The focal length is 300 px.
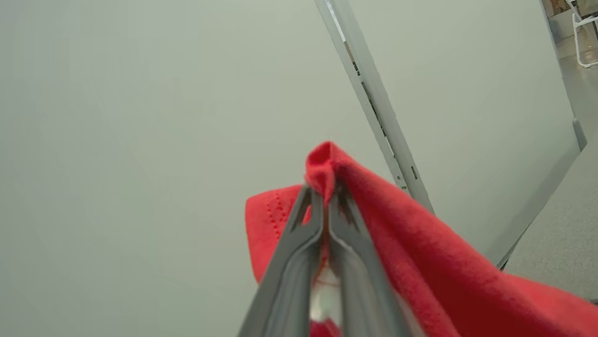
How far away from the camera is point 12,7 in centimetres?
40.1

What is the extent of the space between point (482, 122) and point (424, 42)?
30.9 centimetres

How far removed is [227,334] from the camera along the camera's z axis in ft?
1.670

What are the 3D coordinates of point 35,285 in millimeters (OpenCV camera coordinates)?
(-352, 156, 400)

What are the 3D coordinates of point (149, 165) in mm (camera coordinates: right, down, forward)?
(-230, -5, 470)

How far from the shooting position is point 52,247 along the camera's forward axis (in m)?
0.410

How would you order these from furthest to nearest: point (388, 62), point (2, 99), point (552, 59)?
point (552, 59)
point (388, 62)
point (2, 99)

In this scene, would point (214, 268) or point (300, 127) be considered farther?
point (300, 127)

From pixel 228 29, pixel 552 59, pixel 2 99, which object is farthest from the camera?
pixel 552 59

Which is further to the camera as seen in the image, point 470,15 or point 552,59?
point 552,59

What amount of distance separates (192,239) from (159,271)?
0.216 feet

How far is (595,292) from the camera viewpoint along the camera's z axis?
36.7cm

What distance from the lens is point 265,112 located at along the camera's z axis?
1.850 feet

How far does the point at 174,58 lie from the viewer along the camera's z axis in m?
0.493

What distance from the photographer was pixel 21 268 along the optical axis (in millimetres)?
393

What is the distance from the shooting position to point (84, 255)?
0.427 metres

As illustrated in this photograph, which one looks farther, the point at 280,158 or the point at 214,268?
the point at 280,158

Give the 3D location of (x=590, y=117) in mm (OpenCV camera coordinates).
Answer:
(1997, -350, 1864)

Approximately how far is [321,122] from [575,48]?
172.13 inches

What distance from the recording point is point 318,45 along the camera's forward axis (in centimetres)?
62.4

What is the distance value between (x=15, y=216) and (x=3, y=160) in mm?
74

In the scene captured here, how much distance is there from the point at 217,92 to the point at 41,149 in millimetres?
261

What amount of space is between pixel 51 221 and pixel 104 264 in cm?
9.0
